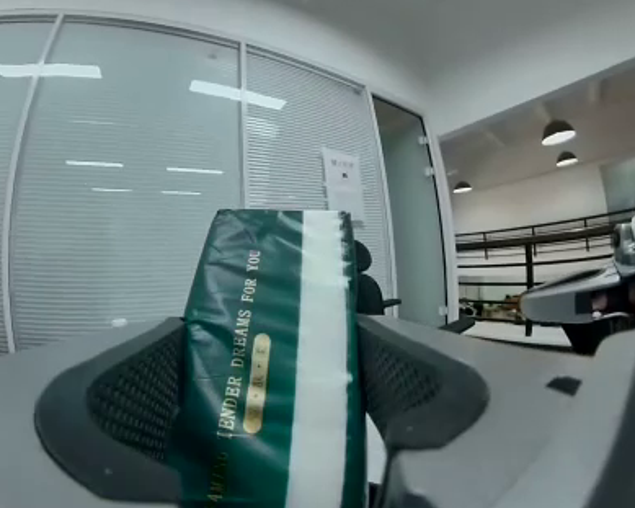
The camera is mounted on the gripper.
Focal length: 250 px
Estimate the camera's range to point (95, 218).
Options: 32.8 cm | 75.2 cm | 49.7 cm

75.2 cm

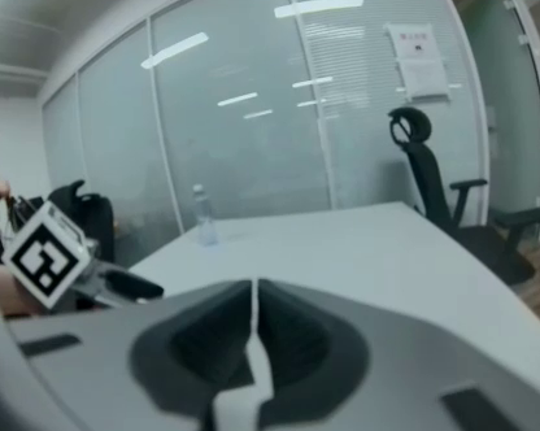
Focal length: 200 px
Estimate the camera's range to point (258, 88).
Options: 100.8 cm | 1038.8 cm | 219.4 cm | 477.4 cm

100.8 cm

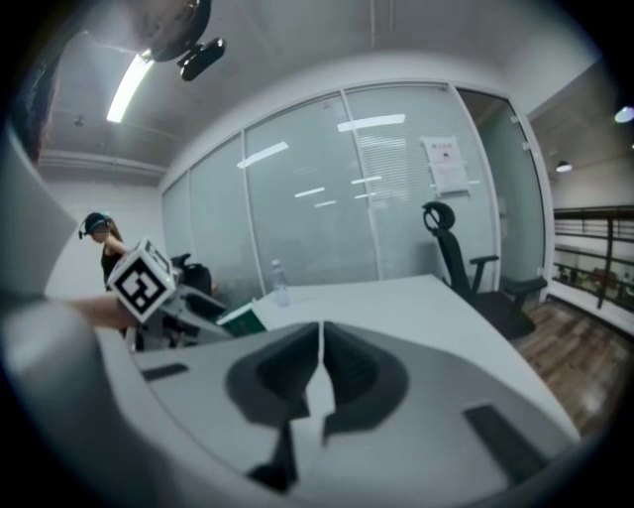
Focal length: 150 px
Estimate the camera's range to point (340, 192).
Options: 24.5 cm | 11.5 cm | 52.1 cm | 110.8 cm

110.8 cm

